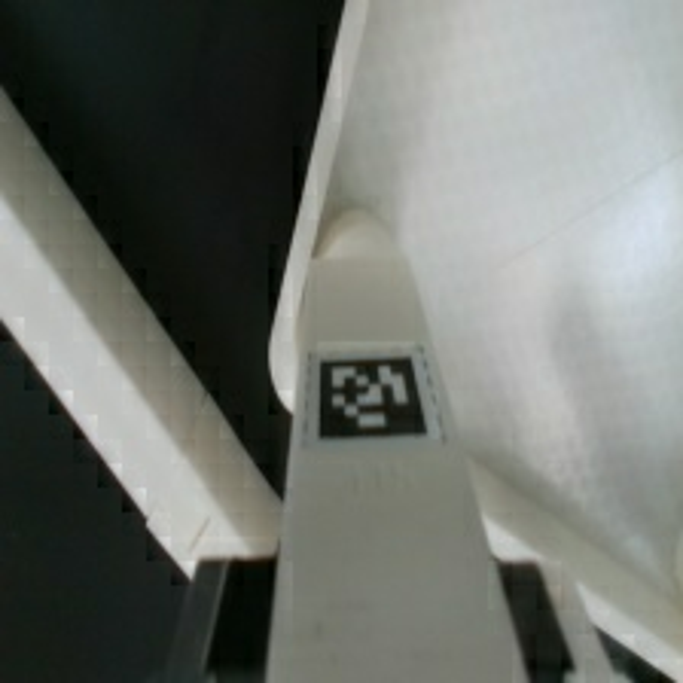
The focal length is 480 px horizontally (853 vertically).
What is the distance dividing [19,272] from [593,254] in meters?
0.201

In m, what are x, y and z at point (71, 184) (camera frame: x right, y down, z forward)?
(-0.103, -0.032, 0.181)

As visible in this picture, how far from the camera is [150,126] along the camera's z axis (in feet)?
0.580

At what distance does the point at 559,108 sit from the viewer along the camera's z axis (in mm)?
172

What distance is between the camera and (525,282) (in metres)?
0.185

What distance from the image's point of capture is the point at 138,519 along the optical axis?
0.684 ft

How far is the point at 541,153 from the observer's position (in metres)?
0.175

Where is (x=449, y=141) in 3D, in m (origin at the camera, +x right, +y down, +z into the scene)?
(0.038, -0.040, 0.175)

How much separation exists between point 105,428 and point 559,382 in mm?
171

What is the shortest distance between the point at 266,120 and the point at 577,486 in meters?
0.151

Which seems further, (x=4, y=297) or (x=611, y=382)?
(x=611, y=382)

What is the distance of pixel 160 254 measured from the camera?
0.610 ft

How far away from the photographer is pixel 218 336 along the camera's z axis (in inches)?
7.57

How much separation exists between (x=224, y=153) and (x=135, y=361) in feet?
0.172

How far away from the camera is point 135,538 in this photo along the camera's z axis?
210mm

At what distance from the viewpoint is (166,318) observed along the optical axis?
0.191 metres

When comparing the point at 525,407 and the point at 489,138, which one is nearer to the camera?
the point at 489,138

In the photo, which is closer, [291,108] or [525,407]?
[291,108]

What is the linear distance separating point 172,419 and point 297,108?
0.078 meters

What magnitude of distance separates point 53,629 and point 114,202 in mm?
119

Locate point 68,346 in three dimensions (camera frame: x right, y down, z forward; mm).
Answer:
(-93, 2, 162)
